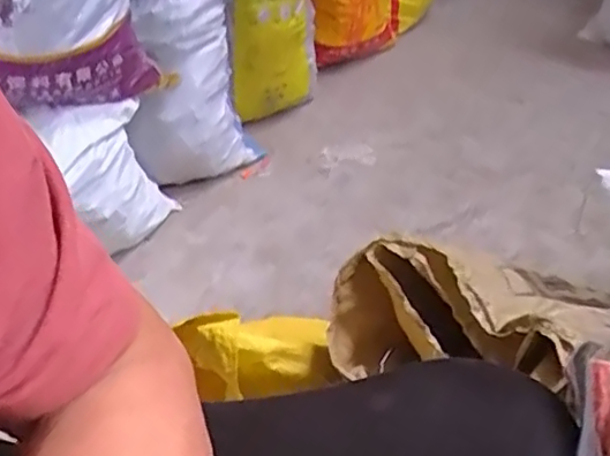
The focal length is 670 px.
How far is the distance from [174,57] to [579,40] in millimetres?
808

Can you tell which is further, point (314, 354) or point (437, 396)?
point (314, 354)

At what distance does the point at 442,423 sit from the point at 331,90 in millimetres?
1055

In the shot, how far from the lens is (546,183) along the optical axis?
1150mm

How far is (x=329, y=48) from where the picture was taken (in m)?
1.28

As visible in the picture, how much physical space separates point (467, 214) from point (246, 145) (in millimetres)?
411

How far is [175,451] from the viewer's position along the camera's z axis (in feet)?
0.89

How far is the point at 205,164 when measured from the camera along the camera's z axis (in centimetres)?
111.2

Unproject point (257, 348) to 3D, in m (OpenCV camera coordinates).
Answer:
(-0.048, 0.121, 0.674)

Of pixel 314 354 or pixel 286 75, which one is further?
pixel 286 75

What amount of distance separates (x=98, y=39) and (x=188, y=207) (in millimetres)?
352

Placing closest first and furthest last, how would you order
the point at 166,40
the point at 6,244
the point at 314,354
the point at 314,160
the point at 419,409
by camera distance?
the point at 6,244
the point at 419,409
the point at 314,354
the point at 166,40
the point at 314,160

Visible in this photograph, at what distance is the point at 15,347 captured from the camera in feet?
0.79

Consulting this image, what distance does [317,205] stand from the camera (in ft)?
3.89

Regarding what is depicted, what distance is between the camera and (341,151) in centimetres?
129.7

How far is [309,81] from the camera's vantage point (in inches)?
49.67

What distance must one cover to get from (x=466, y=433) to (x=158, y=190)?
35.94 inches

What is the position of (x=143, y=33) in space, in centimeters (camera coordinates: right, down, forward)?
(-23.5, -28.3, 96.5)

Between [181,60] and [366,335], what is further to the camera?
[181,60]

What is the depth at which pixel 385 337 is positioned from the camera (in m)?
0.71

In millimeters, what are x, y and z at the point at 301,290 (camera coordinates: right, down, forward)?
(-5, 98, 1046)

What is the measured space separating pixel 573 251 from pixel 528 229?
7.9 centimetres

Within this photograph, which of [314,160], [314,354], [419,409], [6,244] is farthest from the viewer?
[314,160]
